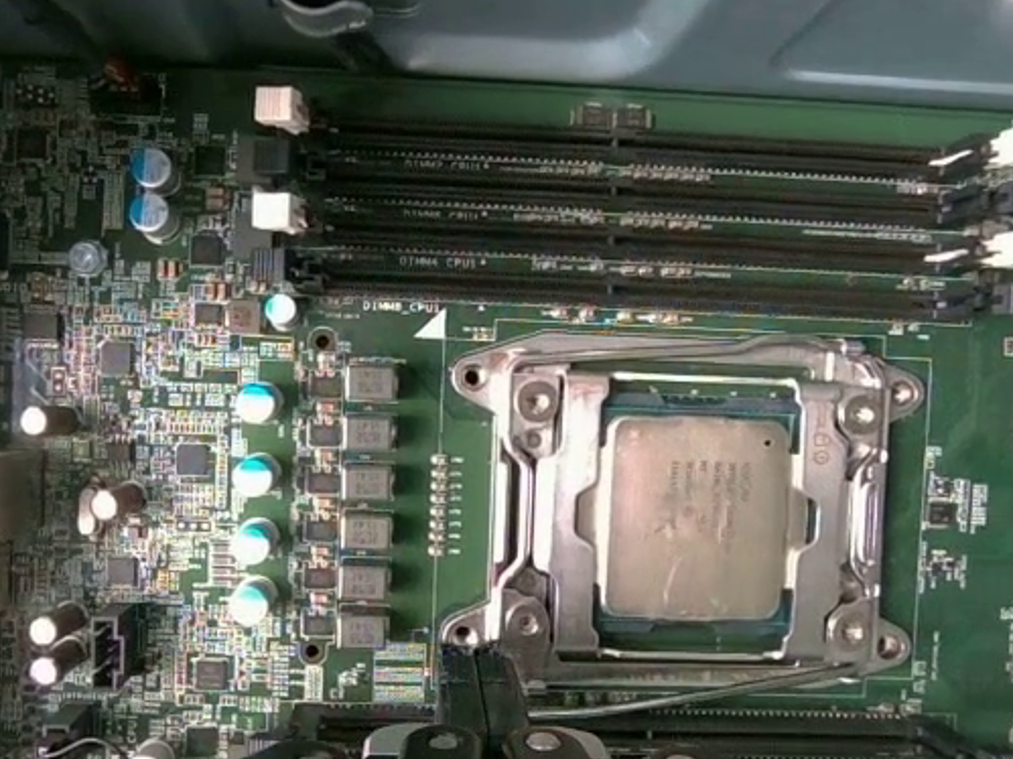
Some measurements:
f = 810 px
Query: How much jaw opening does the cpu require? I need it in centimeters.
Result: 4.1
